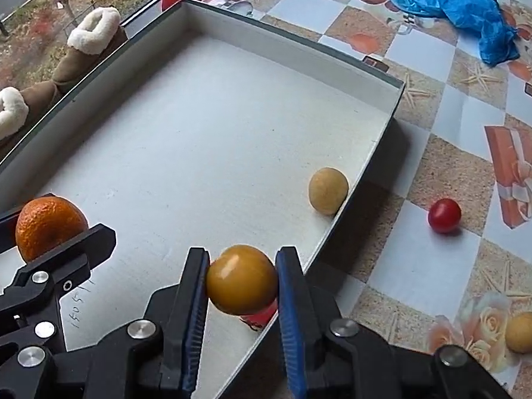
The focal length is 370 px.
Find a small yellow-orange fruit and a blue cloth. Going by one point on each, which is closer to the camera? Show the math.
Small yellow-orange fruit: at (242, 278), depth ≈ 10.6 cm
Blue cloth: at (458, 3), depth ≈ 31.0 cm
Depths: 10.6 < 31.0
Answer: small yellow-orange fruit
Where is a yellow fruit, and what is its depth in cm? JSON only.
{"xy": [525, 332], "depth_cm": 14.9}
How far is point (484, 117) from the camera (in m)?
0.258
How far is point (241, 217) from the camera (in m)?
0.226
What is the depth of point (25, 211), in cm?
14.7
